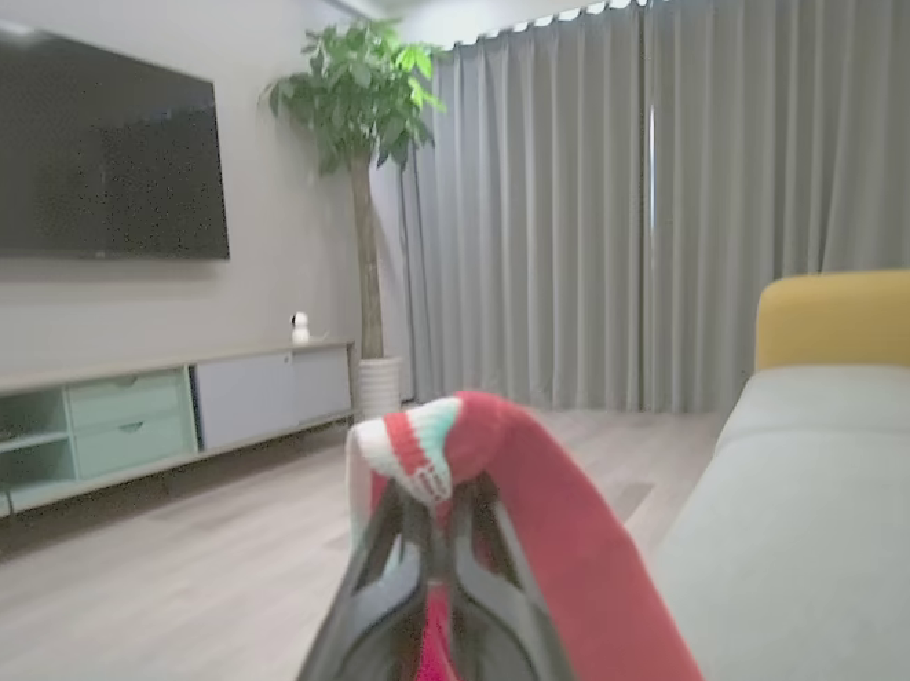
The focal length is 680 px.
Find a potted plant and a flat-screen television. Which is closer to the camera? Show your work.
Potted plant: pixel (354, 99), depth ≈ 309.9 cm
Flat-screen television: pixel (54, 157), depth ≈ 216.4 cm
Comparison: 216.4 < 309.9
Answer: flat-screen television
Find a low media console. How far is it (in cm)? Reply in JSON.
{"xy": [36, 439], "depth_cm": 192.6}
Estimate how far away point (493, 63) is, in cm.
360.6
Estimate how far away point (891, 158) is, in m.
2.850
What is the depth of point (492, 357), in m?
3.943
